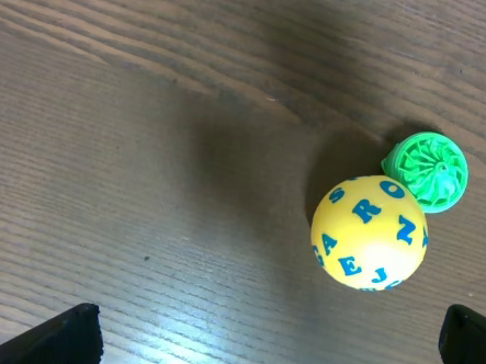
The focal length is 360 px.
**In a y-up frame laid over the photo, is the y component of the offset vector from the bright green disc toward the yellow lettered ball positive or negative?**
negative

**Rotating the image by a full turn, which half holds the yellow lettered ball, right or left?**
right

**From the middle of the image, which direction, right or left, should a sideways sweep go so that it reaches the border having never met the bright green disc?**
left

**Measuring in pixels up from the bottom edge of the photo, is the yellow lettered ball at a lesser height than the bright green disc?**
yes

